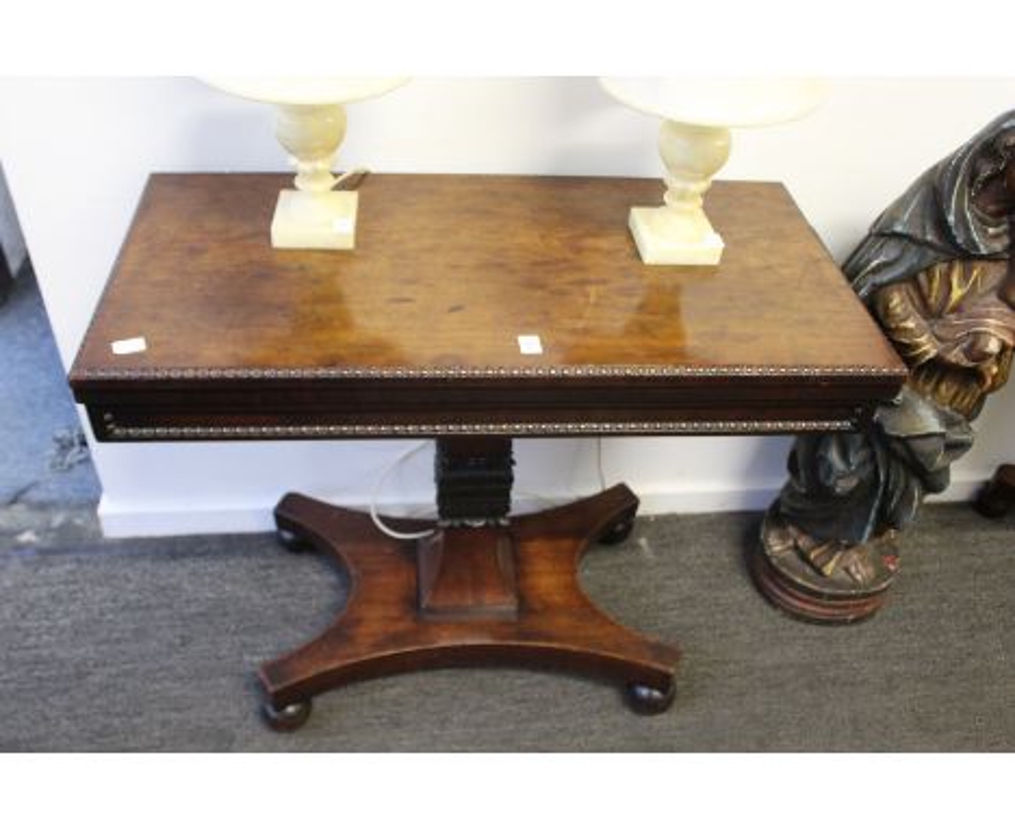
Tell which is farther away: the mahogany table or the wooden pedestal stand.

wooden pedestal stand

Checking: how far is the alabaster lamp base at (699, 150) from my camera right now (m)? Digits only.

1.58

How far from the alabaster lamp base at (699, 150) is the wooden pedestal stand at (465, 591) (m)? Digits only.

0.67

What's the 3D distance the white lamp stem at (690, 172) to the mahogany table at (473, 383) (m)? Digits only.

0.35

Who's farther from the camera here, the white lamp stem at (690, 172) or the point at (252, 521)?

point at (252, 521)

